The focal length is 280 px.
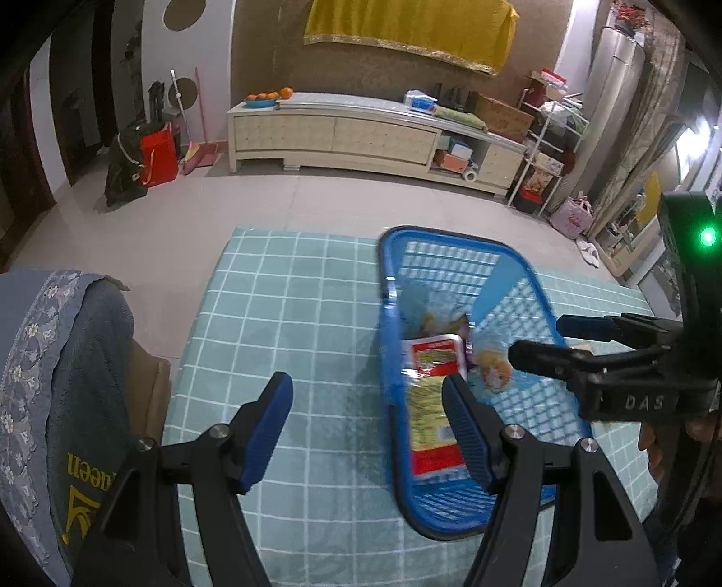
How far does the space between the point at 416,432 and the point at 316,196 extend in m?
1.23

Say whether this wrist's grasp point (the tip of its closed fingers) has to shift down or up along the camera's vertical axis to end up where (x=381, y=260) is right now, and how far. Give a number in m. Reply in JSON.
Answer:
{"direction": "up", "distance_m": 0.071}

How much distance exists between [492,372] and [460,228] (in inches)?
46.53

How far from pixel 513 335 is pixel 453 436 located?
0.13 m

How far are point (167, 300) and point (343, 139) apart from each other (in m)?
1.12

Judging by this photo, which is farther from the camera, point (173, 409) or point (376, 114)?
point (376, 114)

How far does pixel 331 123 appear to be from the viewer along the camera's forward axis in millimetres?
1175

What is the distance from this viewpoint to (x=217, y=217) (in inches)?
42.64

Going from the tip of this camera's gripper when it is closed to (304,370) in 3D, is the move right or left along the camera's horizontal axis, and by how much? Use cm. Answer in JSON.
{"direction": "left", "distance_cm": 6.6}

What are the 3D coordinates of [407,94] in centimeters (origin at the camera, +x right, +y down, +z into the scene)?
(24.3, -118.6, 123.8)

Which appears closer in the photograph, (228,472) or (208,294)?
(228,472)

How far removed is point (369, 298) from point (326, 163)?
4.177ft

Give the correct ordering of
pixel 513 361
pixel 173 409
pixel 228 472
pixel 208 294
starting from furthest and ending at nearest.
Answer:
pixel 208 294 → pixel 173 409 → pixel 513 361 → pixel 228 472

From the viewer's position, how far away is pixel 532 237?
140.9cm

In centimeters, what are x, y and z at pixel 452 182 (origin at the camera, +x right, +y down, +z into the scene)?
(53.0, -72.5, 150.1)

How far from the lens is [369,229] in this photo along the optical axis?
1.17 metres

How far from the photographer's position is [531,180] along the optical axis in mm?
1406

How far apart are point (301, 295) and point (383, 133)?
4.128ft

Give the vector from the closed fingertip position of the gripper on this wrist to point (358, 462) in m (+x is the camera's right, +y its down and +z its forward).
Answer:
(-0.006, 0.121, 0.108)

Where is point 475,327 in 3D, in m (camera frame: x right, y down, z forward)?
(0.146, 0.032, 0.344)

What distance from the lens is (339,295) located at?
1.178ft

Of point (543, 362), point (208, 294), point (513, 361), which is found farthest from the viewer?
point (208, 294)

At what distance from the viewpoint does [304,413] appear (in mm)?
261

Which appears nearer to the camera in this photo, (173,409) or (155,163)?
(173,409)

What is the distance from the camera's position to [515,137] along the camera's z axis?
1278 mm

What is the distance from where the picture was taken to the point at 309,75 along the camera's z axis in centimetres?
119.6

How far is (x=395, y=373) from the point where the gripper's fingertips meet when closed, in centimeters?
4.7
